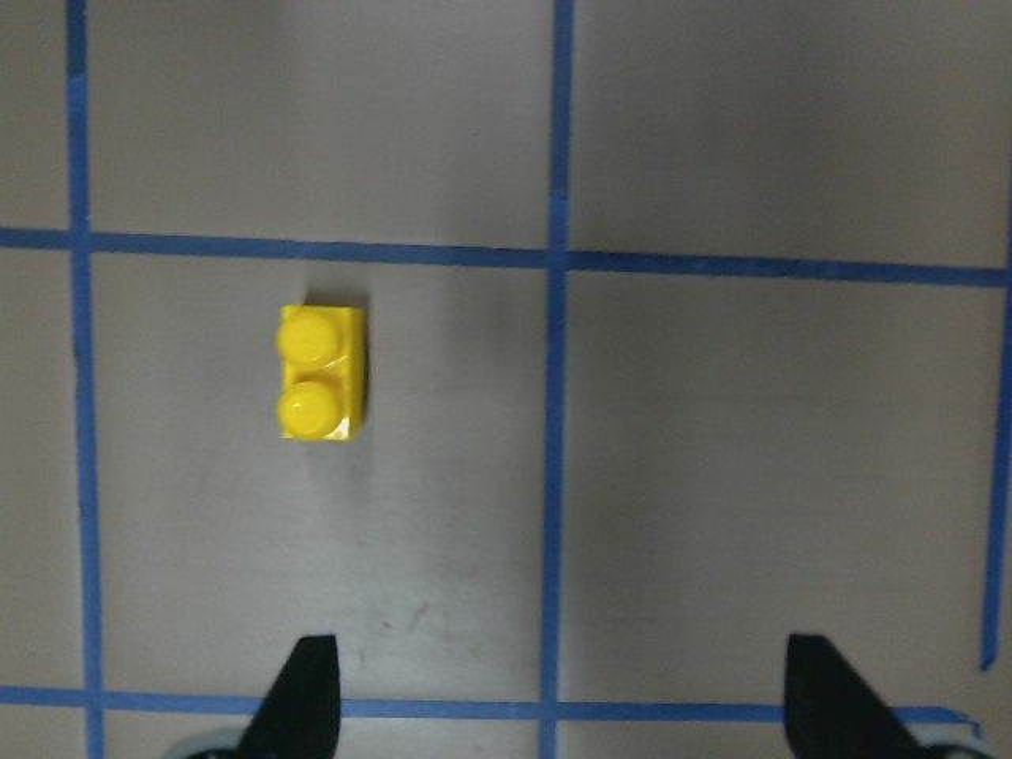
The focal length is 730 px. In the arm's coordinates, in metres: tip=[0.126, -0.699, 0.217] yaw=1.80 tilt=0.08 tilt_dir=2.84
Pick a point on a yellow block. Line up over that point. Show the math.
Yellow block: at (321, 339)
Going straight down, the gripper lands at: (519, 474)
Offset right in the image ≈ -0.089 m
Offset up in the image ≈ 0.072 m
Image right, in the arm's axes = (cos(yaw), sin(yaw)) = (cos(1.80), sin(1.80)) = (-0.227, 0.974)
Image up, in the arm's axes = (-sin(yaw), cos(yaw)) = (-0.974, -0.227)
Move = offset right × image right + offset up × image up = -0.089 × (-0.227, 0.974) + 0.072 × (-0.974, -0.227) = (-0.050, -0.103) m
New position = tip + move = (0.126, -0.699) + (-0.050, -0.103) = (0.076, -0.802) m
Distance to move = √((-0.050)² + (-0.103)²) = 0.114 m
Lined up before moving (within 0.02 m)? 0.114 ≥ 0.02, so no
